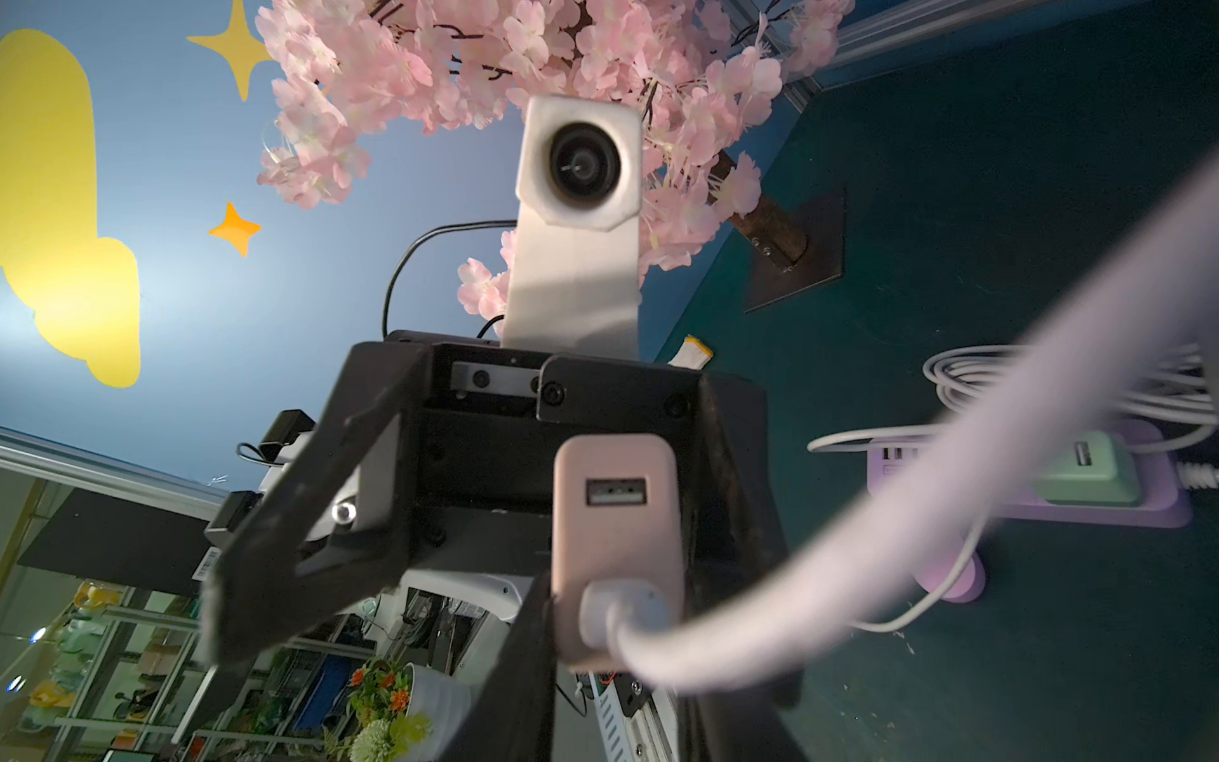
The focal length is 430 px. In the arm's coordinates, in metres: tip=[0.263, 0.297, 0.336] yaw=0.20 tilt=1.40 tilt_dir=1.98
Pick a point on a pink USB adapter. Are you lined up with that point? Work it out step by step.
Pink USB adapter: at (616, 502)
Spot straight below the gripper: (612, 600)
Error right in the picture: about 0.016 m
Error up in the picture: about 0.011 m
Picture right, in the arm's axes = (cos(yaw), sin(yaw)) = (cos(0.20), sin(0.20)) = (0.980, 0.199)
Picture up, in the arm's axes = (-sin(yaw), cos(yaw)) = (-0.199, 0.980)
Move = error right * picture right + error up * picture up = 0.016 * (0.980, 0.199) + 0.011 * (-0.199, 0.980) = (0.013, 0.014) m
New position = tip + move = (0.263, 0.297) + (0.013, 0.014) = (0.276, 0.311) m
Distance to move = sqrt(0.013^2 + 0.014^2) = 0.019 m
Lined up (within 0.02 m)? 0.019 < 0.02, so yes
